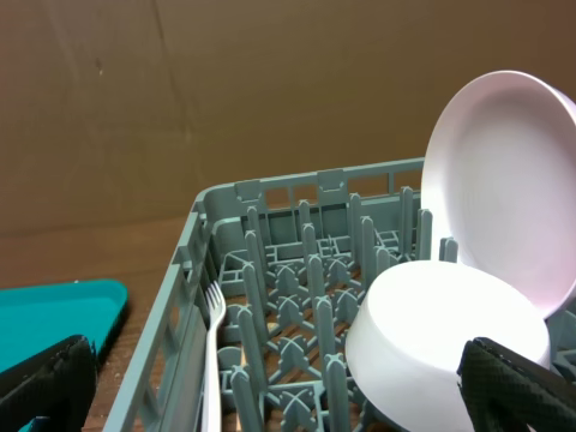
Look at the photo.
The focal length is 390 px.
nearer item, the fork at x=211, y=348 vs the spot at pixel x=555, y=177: The spot at pixel x=555, y=177.
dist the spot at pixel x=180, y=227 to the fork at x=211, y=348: 32.2 centimetres.
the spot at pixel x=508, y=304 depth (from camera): 22.6 centimetres.
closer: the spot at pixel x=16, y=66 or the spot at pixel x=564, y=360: The spot at pixel x=564, y=360.
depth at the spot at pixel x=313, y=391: 28.0 centimetres.
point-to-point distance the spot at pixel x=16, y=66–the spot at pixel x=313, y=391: 58.7 centimetres.
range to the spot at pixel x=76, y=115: 56.8 centimetres.
